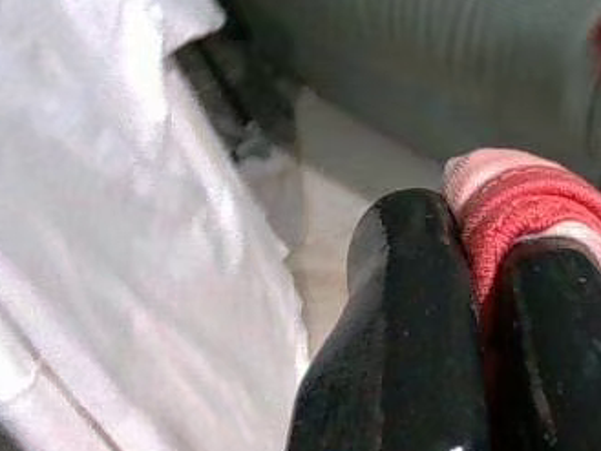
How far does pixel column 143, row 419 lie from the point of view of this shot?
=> 22.2 in.
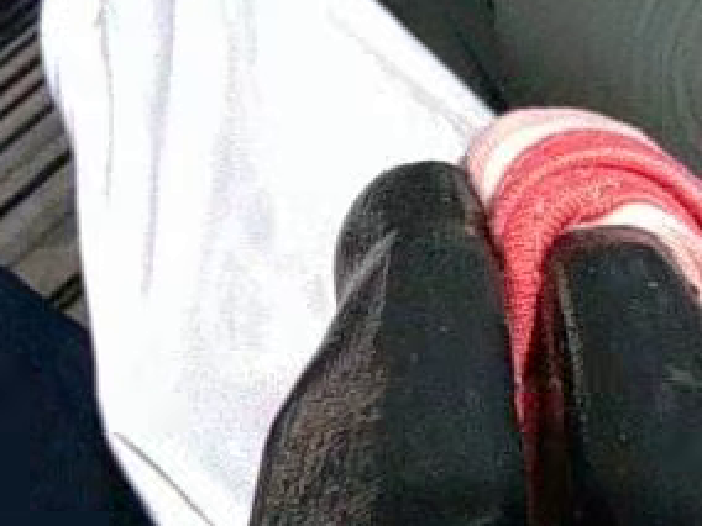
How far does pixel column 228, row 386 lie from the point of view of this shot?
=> 18.6 in.
